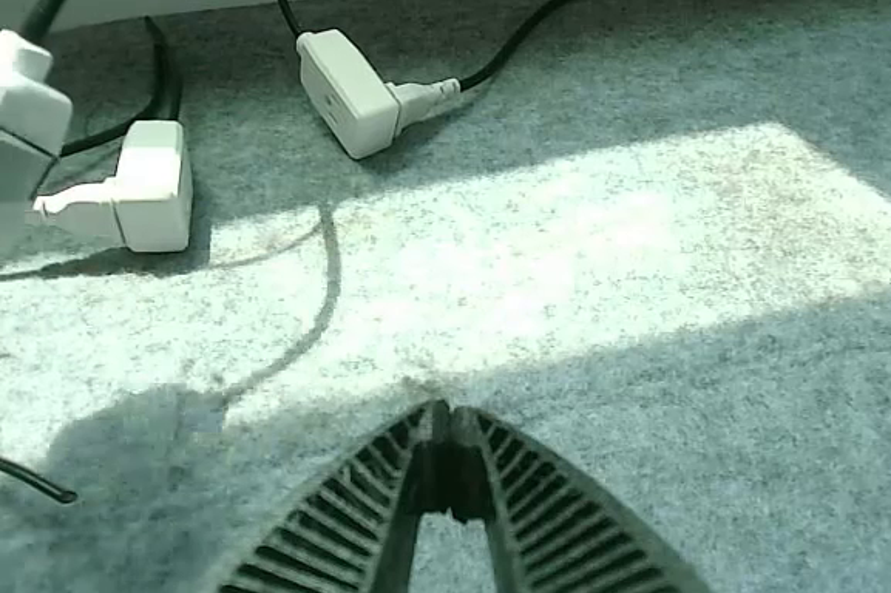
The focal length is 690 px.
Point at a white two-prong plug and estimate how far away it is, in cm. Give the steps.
Position in the image: (365, 110)
Edge pixels: (337, 31), (409, 126)
Apparent span = √((409 − 337)² + (126 − 31)²) = 119 px
True span ≈ 4.9 cm
Distance from the camera = focal length × true span ÷ apparent span = 690 × 4.9 ÷ 119 = 28.4 cm
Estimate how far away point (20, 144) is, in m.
0.150
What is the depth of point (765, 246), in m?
0.266
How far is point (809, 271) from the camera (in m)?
0.258
